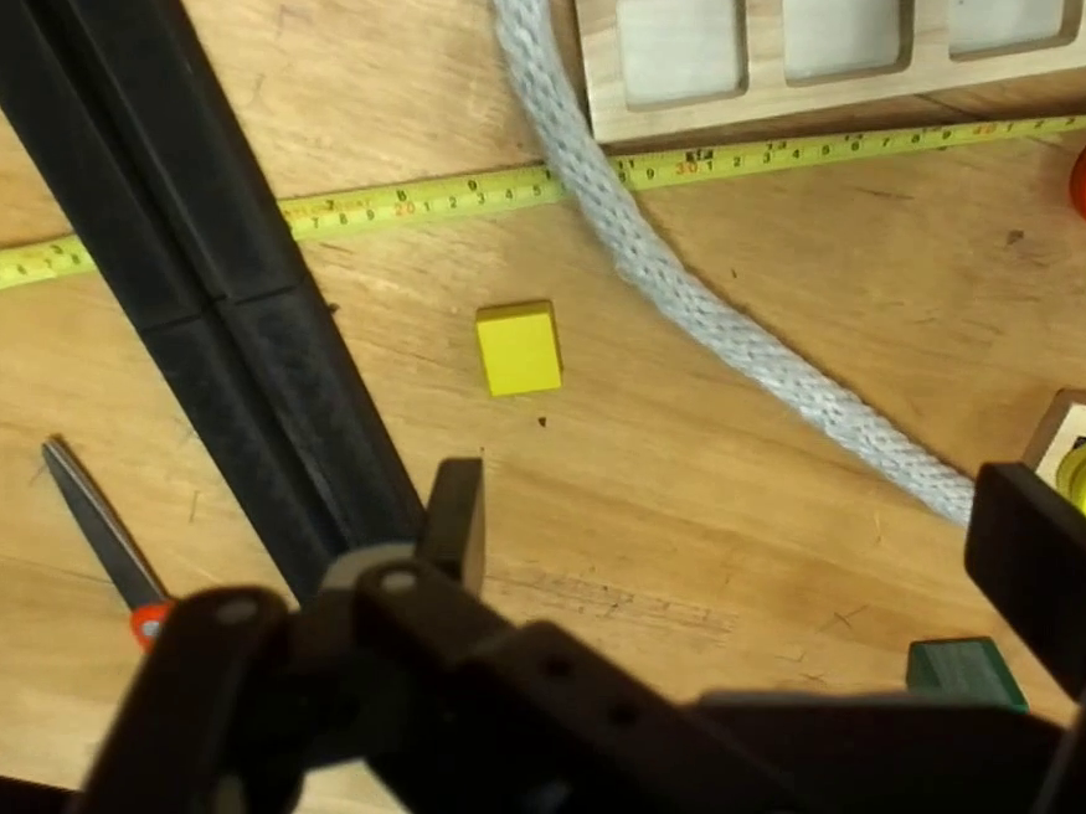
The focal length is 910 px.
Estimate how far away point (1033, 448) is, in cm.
36.3
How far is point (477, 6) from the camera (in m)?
0.286
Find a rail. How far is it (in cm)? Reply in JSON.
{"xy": [196, 248], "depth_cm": 31.5}
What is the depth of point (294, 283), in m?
0.317
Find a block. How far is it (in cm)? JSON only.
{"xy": [519, 350], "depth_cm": 33.5}
